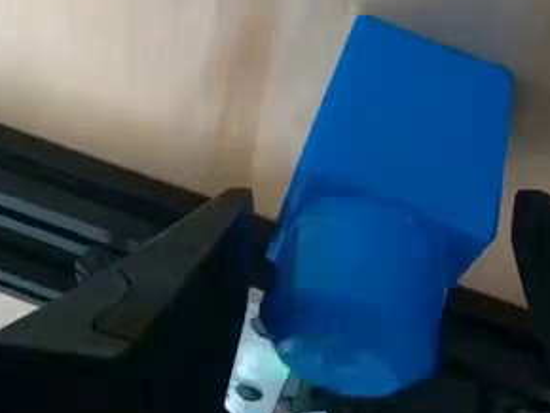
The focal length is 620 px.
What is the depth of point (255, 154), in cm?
15.0
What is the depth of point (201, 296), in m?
0.08
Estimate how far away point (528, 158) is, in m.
0.13
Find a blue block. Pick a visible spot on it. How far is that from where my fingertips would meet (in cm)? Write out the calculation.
Where the fingertips would meet: at (382, 226), depth ≈ 11.0 cm
Blue block: at (401, 209), depth ≈ 8.8 cm
Ahead = object depth - fingertip depth = 8.8 - 11.0 = -2.2 cm
Right of the fingertips ≈ 0.1 cm
Down from the fingertips ≈ -0.6 cm
Straight-line distance = √(ahead² + right² + down²) = √((-2.2)² + 0.1² + (-0.6)²) = 2.3 cm
